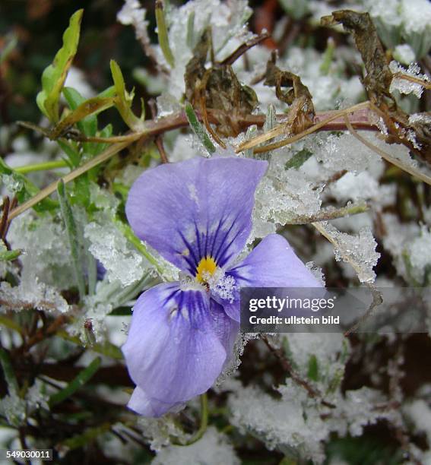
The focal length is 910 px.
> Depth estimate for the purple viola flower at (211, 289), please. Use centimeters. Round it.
The purple viola flower at (211, 289) sits about 17 centimeters away.
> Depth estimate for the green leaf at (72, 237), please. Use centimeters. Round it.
The green leaf at (72, 237) sits about 19 centimeters away.
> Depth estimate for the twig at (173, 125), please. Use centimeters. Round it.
The twig at (173, 125) sits about 21 centimeters away.
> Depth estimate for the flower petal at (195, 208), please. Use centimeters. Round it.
The flower petal at (195, 208) sits about 17 centimeters away.
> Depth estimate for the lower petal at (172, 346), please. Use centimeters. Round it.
The lower petal at (172, 346) sits about 16 centimeters away.
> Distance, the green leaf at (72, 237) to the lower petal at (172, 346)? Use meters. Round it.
It's about 0.04 meters.
